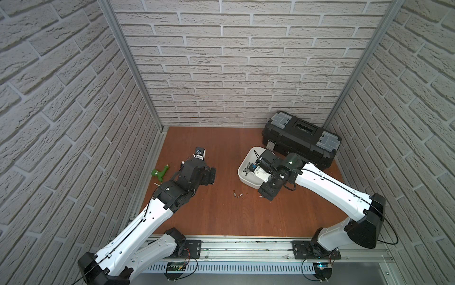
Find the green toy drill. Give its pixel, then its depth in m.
(160, 174), 0.971 m
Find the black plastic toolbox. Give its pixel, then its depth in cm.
(321, 146), 90.1 cm
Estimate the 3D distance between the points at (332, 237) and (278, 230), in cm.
28.3
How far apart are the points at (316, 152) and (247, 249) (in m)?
0.58
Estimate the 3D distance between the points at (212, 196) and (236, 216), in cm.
16.1
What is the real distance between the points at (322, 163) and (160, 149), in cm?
98.0
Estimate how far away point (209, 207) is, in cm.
87.4
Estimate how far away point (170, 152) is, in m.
1.10
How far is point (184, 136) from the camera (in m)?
1.18
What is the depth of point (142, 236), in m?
0.43
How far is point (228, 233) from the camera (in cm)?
80.2
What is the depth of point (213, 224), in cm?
82.3
